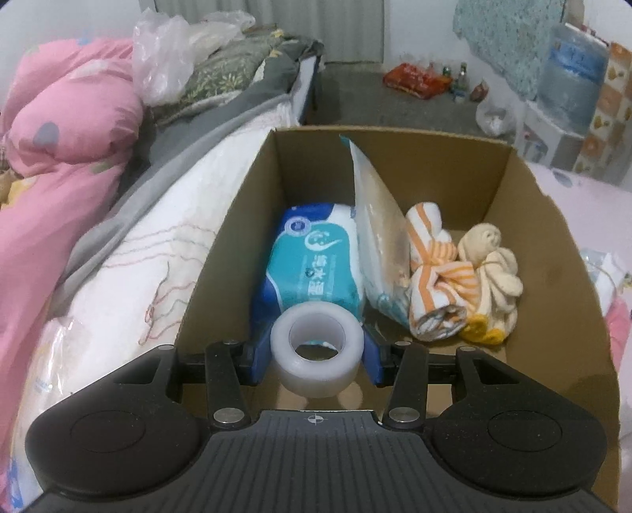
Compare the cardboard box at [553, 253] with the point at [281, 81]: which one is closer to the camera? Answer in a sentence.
Looking at the cardboard box at [553, 253] and the point at [281, 81], the camera sits closer to the cardboard box at [553, 253].
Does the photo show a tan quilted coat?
nope
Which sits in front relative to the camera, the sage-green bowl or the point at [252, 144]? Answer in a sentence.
I can't tell, because I don't see any sage-green bowl.
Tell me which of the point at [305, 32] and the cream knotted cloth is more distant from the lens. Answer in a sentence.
Of the point at [305, 32] and the cream knotted cloth, the one sitting further away is the point at [305, 32].
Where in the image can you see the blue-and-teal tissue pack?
[312, 257]
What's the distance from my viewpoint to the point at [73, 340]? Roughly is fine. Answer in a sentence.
From the look of it, the point at [73, 340] is 15 cm from the camera.
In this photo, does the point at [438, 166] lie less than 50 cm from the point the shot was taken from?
yep
